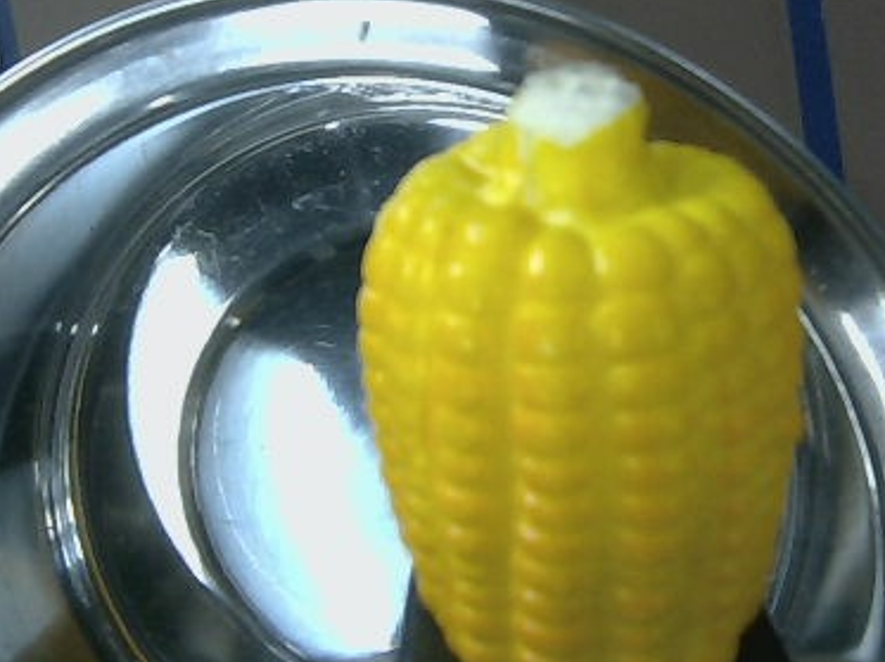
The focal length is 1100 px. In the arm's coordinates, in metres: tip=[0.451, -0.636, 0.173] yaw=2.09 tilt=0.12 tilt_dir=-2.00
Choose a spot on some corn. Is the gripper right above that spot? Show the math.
Corn: at (580, 300)
Where the gripper would land: (575, 611)
Gap right in the picture ≈ 0.001 m
Gap up in the picture ≈ 0.051 m
Picture right, in the arm's axes = (cos(yaw), sin(yaw)) = (cos(2.09), sin(2.09)) = (-0.496, 0.868)
Picture up, in the arm's axes = (-sin(yaw), cos(yaw)) = (-0.868, -0.496)
Move = gap right × picture right + gap up × picture up = 0.001 × (-0.496, 0.868) + 0.051 × (-0.868, -0.496) = (-0.045, -0.024) m
Target = tip + move = (0.451, -0.636) + (-0.045, -0.024) = (0.406, -0.660) m
Distance to move = √((-0.045)² + (-0.024)²) = 0.051 m
Lined up (within 0.02 m)? 0.051 ≥ 0.02, so no
